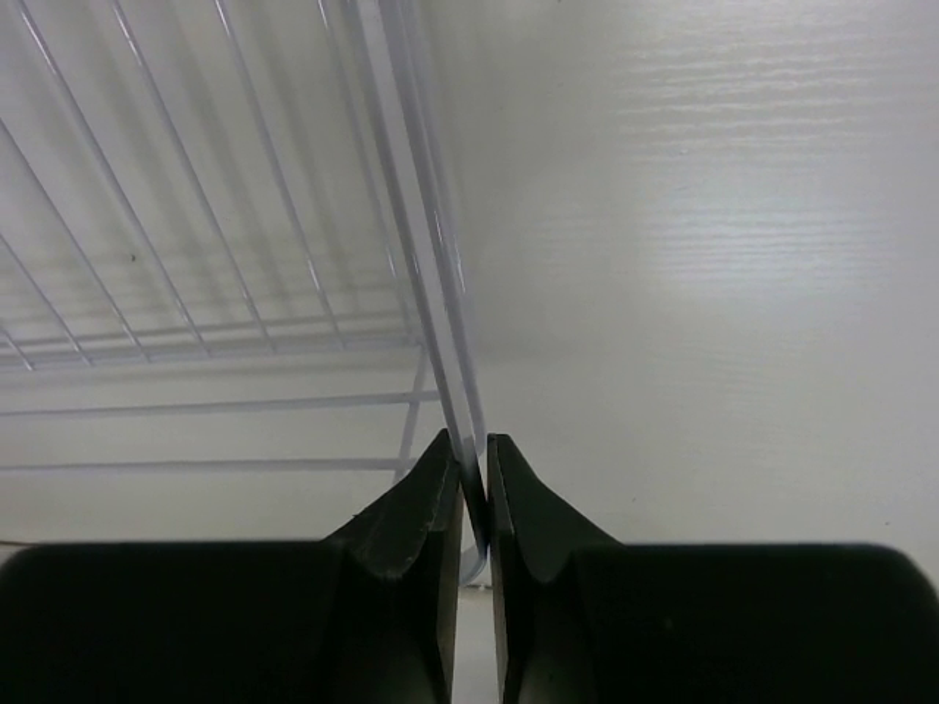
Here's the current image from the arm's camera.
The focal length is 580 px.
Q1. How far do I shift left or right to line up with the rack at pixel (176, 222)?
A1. 11.6 centimetres left to line up with the rack at pixel (176, 222).

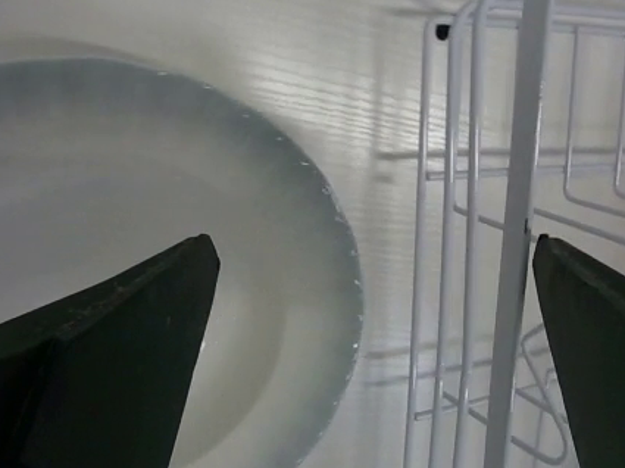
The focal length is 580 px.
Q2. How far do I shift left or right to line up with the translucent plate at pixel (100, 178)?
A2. 9.8 centimetres left to line up with the translucent plate at pixel (100, 178).

